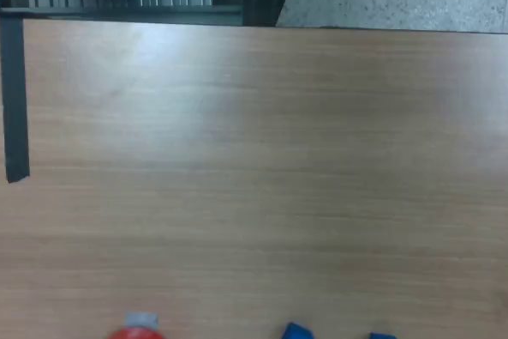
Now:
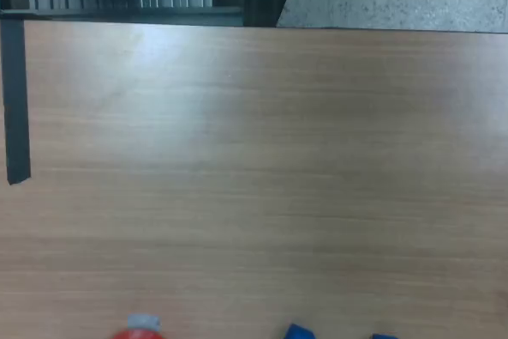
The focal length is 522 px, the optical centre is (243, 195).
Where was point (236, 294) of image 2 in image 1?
[234, 293]
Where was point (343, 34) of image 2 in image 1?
[342, 34]
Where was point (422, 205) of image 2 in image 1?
[421, 205]
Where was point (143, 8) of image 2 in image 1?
[143, 6]
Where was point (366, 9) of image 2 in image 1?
[365, 9]
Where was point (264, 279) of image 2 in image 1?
[262, 278]
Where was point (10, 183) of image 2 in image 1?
[9, 181]
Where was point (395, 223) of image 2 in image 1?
[393, 223]
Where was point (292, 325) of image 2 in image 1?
[290, 324]
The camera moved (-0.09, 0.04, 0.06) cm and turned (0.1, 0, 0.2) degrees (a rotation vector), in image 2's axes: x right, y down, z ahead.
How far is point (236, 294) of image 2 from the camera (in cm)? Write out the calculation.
In image 1: (234, 293)
Lens distortion: small
With the camera's turn undone = (234, 293) rotated by (-0.1, 0, -0.2) degrees = (234, 294)
Parallax in x = 234 - 236 = -2 px, too small to triangulate
Depth by eye: about 54.3 cm
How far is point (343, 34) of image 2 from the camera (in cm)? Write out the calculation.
In image 1: (342, 34)
Lens distortion: small
With the camera's turn undone = (342, 34) rotated by (-0.1, 0, -0.2) degrees = (341, 35)
Parallax in x = 341 - 343 = -2 px, too small to triangulate
Depth by eye: about 50.3 cm
